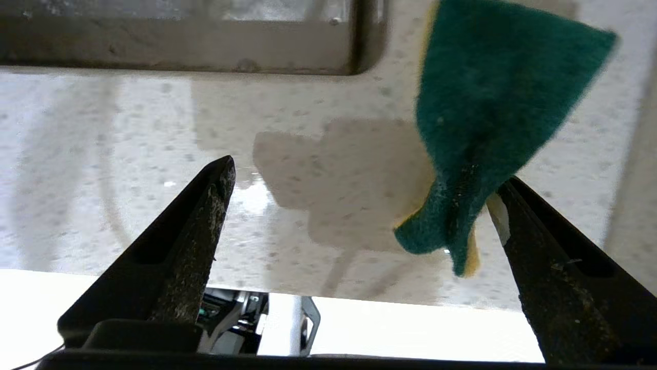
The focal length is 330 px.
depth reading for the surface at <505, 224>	0.106 metres
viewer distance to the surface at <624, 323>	0.066 metres
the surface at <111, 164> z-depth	0.157 metres
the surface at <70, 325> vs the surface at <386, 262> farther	the surface at <386, 262>
